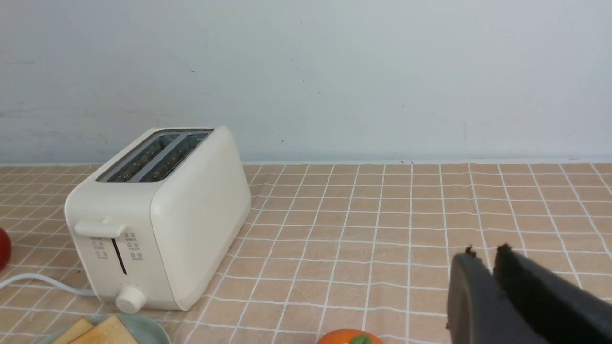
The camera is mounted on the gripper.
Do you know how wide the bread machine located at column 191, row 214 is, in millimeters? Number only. 244
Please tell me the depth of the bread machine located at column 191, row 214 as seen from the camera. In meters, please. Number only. 0.496
